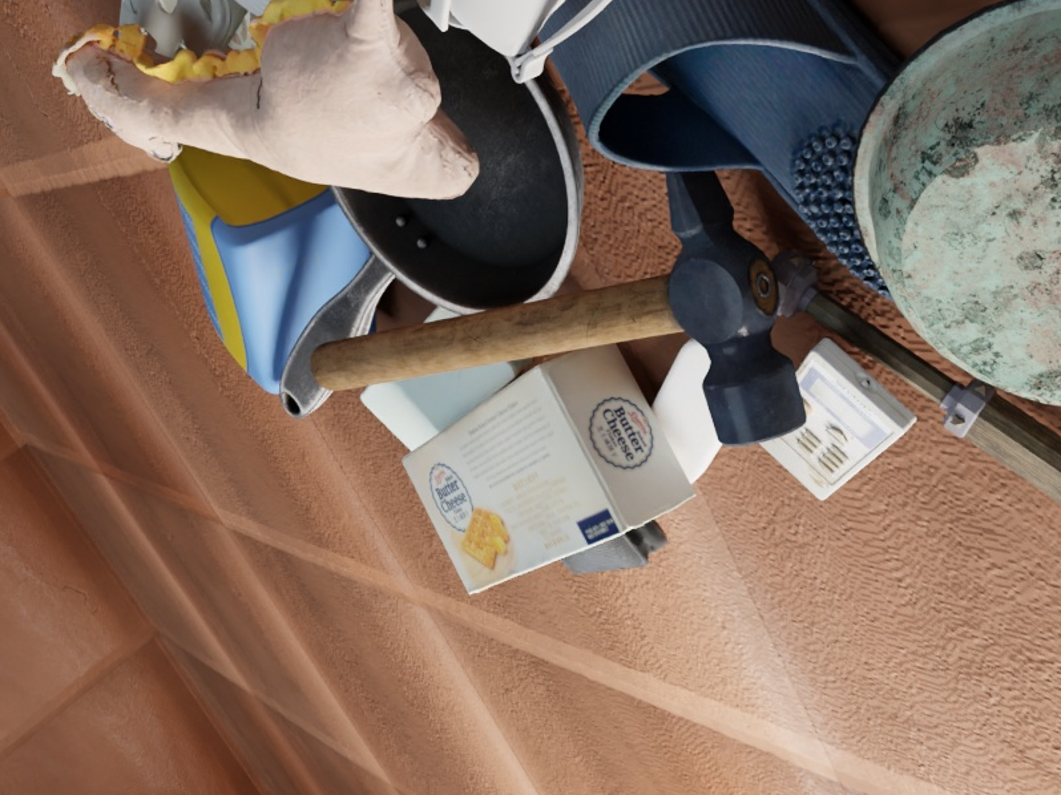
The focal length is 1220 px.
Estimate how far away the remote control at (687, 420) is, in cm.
66.6
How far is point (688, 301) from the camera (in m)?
0.608
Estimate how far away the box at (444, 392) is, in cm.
82.0
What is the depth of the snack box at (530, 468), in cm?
74.8
